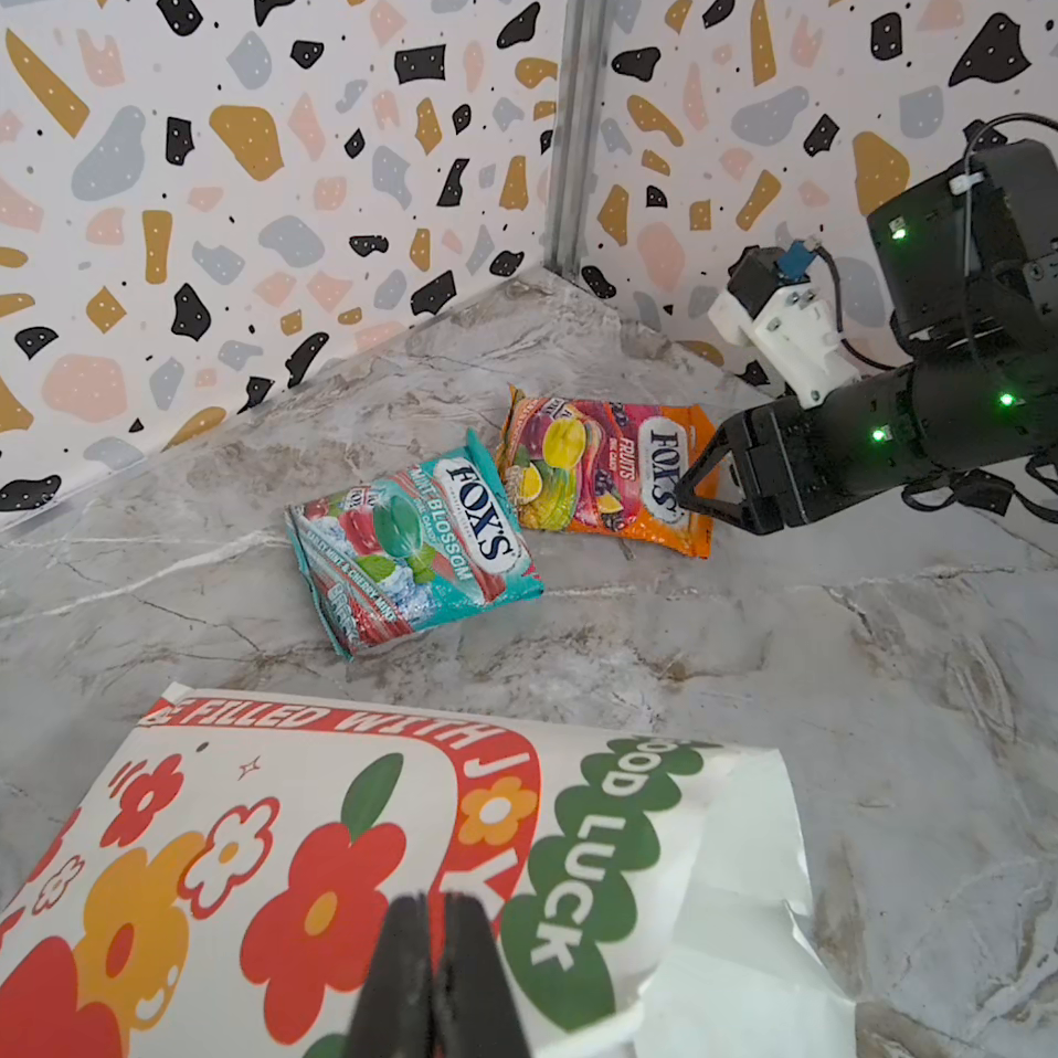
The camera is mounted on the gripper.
- To increase the gap between the orange packet at (588, 457) and the teal packet at (411, 550) by moving only the orange packet at (588, 457), do I sweep it right or left in the image? Answer in JSON.
- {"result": "right"}
- On a slide of this picture viewed from its reverse side, which way from the orange packet at (588, 457) is the teal packet at (411, 550), right or left? Answer in JSON.
- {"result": "right"}
